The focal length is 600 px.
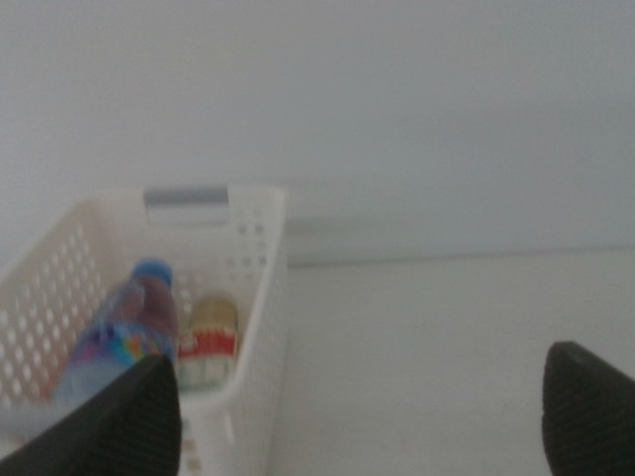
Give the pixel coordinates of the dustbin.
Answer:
[257, 304]

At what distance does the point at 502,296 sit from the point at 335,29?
295 millimetres

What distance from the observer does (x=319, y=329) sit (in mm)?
549

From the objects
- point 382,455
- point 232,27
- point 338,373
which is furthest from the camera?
point 232,27

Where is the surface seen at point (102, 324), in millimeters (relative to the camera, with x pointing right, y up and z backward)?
(-146, -59, -418)

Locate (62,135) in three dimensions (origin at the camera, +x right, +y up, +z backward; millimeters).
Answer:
(-247, 100, -600)

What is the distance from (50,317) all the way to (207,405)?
23.0 cm

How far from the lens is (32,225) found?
65.3cm

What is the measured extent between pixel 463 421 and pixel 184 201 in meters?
0.299

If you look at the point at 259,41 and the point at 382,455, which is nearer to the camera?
the point at 382,455

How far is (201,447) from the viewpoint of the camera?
315mm

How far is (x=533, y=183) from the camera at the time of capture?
0.626 m

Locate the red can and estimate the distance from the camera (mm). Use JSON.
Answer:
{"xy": [208, 347], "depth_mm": 456}

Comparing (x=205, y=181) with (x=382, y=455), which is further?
(x=205, y=181)

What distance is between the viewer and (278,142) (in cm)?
60.5

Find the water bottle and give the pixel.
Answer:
(132, 332)

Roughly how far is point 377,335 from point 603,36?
0.346 metres

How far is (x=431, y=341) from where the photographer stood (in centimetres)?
51.9

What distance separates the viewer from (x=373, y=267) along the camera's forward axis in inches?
25.05

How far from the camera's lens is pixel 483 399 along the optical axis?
454 millimetres
